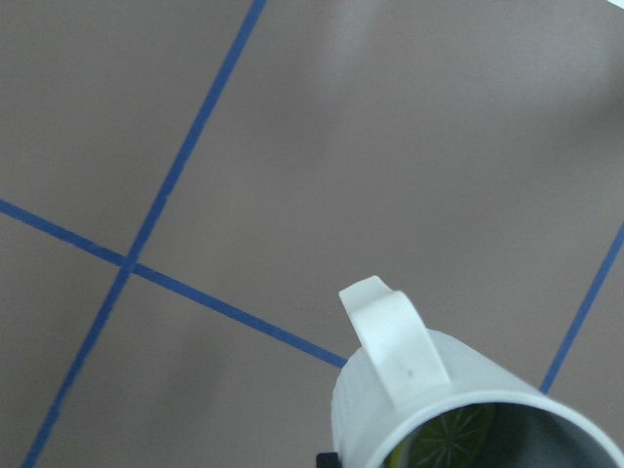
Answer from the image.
the point at (66, 32) depth from viewpoint: 14.5 in
the point at (11, 450) depth estimate: 15.1 in
the point at (138, 140) camera range: 14.9 in
viewer distance to the point at (384, 142): 15.7 in
dist the point at (134, 114) to the point at (138, 140): 0.9 in
the point at (522, 331) distance to camera: 16.7 in
the point at (31, 388) camera range: 15.1 in
